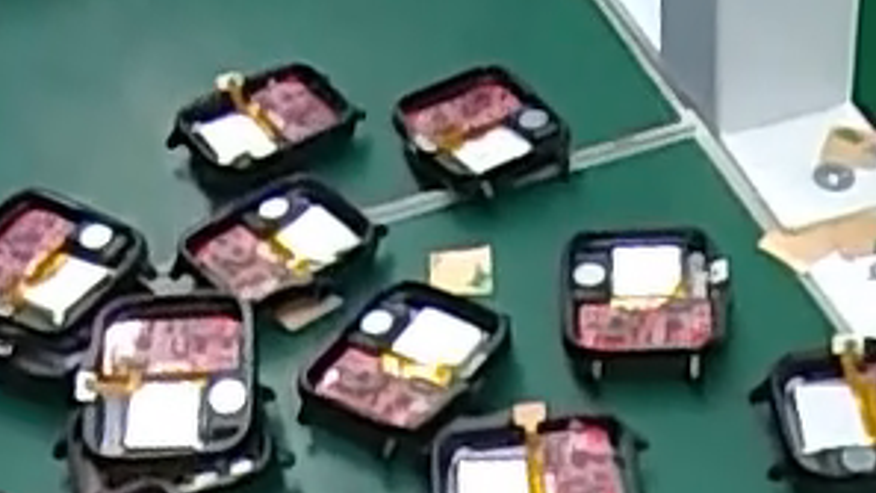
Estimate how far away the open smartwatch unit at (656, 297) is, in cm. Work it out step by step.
Edges: (561, 305), (730, 305)
Actual size ≈ 4.0 cm
Size in the image = 730 − 561 = 169 px
Focal length ≈ 1680 px
Depth = focal length × actual size ÷ size in the image = 1680 × 4.0 ÷ 169 = 39.8 cm
